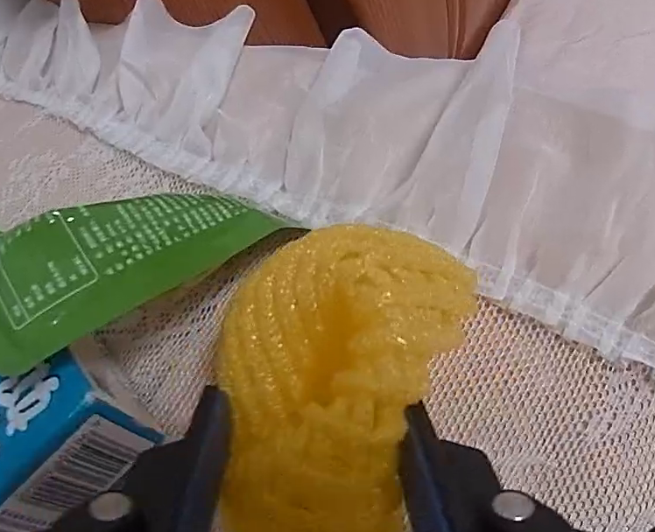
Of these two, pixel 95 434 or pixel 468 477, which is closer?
pixel 468 477

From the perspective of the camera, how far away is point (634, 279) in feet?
0.46

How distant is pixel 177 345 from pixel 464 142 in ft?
0.38

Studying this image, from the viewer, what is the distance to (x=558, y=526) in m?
0.07

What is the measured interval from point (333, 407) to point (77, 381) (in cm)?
6.4

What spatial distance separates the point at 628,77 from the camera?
585mm

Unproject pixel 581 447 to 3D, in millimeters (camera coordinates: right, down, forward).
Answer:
(68, 48, 127)

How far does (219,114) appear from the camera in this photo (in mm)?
213

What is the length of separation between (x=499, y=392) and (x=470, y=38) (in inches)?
22.20

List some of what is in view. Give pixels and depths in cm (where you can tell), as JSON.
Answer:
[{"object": "lace-covered table", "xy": [580, 498]}, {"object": "green packet", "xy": [91, 261], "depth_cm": 12.5}, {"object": "yellow foam fruit net", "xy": [345, 305]}]

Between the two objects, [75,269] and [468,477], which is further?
[75,269]

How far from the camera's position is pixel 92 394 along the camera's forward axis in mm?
121

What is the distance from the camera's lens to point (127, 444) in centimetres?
13.6

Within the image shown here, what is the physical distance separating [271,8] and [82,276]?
30.4 centimetres

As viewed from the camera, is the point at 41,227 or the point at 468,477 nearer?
the point at 468,477

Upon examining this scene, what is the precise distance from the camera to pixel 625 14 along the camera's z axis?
2.127ft

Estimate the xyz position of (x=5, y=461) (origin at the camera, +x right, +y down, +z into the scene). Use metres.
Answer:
(-0.083, 0.050, 0.115)

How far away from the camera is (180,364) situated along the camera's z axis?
0.17 m
